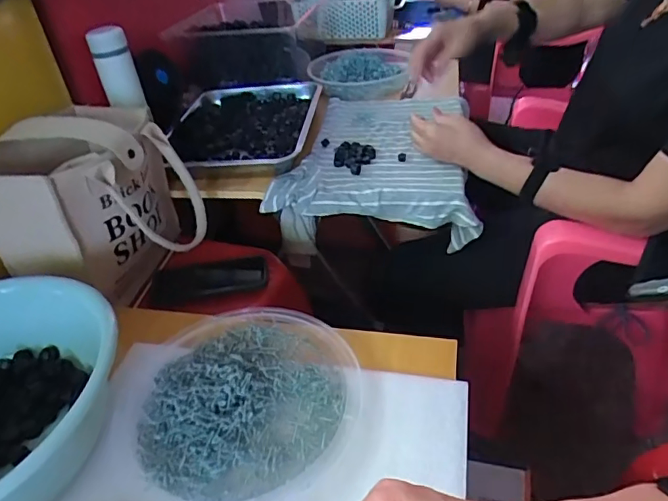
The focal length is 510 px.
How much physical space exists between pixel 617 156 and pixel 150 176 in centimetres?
64.9

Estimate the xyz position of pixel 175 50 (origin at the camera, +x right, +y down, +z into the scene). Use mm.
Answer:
(-310, -392, 1003)

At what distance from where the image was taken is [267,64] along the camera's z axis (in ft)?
3.41

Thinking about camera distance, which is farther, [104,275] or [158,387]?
[104,275]

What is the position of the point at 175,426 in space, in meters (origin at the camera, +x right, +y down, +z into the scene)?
(-0.152, 0.169, 0.492)

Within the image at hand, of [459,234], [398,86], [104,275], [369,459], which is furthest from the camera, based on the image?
[398,86]

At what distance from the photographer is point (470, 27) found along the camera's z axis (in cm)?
81.3

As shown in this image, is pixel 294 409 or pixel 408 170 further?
pixel 408 170

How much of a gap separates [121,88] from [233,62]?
0.774ft

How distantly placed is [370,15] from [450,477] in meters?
1.13

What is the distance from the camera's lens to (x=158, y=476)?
0.46 metres

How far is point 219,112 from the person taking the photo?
1.00 m

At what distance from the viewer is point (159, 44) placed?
0.99m

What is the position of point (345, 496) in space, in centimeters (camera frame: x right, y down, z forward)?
(1.0, 21.4, 44.5)

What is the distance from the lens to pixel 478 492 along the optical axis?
0.77 meters

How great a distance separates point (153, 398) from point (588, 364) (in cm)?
94.6

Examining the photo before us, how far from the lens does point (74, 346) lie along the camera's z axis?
601 millimetres

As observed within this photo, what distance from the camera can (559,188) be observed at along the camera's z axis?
704 millimetres

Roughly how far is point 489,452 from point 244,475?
637mm

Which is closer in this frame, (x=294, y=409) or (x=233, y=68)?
(x=294, y=409)

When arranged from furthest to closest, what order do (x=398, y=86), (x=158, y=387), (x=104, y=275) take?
(x=398, y=86) > (x=104, y=275) > (x=158, y=387)

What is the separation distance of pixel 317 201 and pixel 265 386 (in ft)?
1.03

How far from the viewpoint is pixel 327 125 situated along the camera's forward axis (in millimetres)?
904
